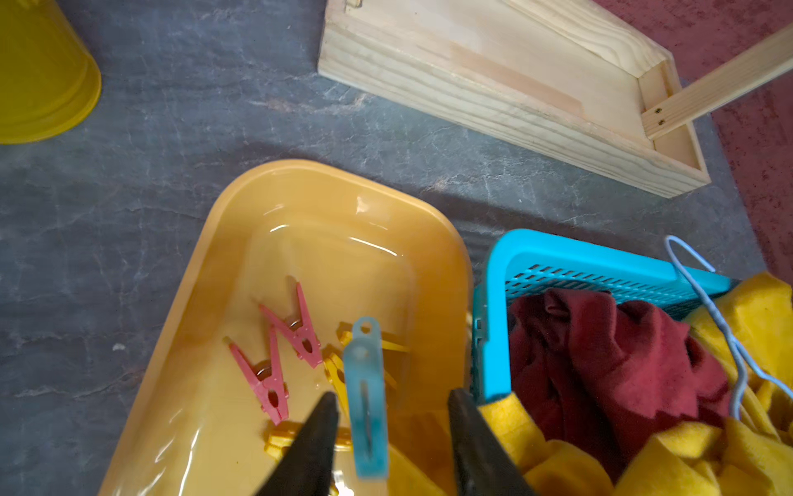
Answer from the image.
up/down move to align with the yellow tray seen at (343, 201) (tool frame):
Up: 2.6 cm
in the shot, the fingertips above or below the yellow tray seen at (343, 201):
Below
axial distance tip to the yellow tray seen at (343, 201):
12.4 cm
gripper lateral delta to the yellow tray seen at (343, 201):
Left: 3.5 cm
